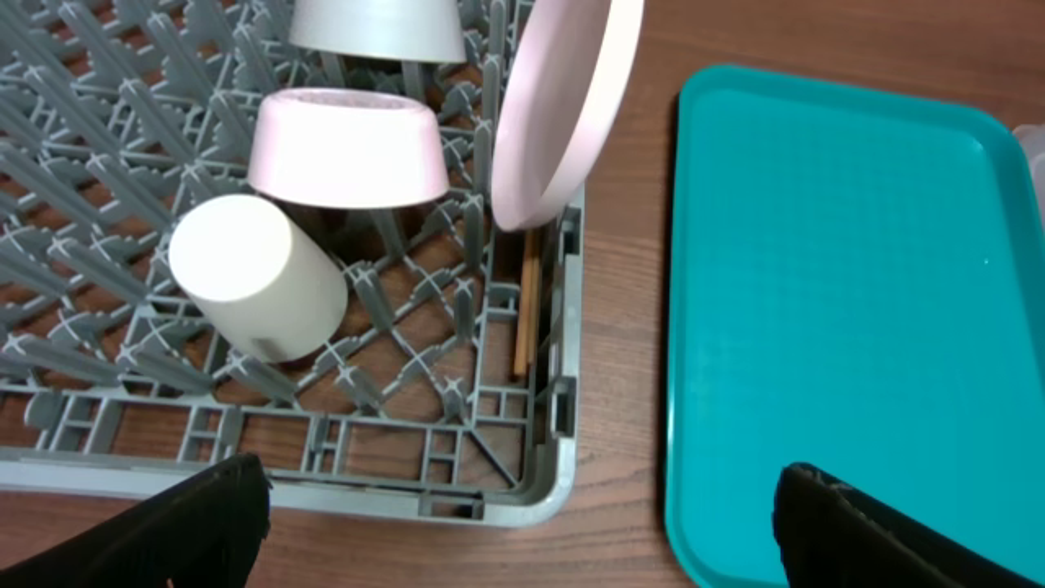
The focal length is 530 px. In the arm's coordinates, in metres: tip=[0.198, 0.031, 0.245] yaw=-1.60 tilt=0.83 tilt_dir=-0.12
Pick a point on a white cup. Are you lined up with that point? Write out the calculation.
White cup: pixel (263, 283)
Going straight down, the gripper lands at: (485, 495)
Error right in the image: about -0.108 m
Error up in the image: about 0.093 m
Image right, in the arm's axes = (cos(yaw), sin(yaw)) = (cos(-1.60), sin(-1.60)) = (-0.029, -1.000)
Image up, in the arm's axes = (-sin(yaw), cos(yaw)) = (1.000, -0.029)
Move = error right * image right + error up * image up = -0.108 * (-0.029, -1.000) + 0.093 * (1.000, -0.029) = (0.096, 0.105) m
Target = tip + move = (0.198, 0.031) + (0.096, 0.105) = (0.294, 0.136) m
Length of the move = sqrt(0.096^2 + 0.105^2) = 0.142 m
Lined up (within 0.02 m)? 0.142 >= 0.02, so no
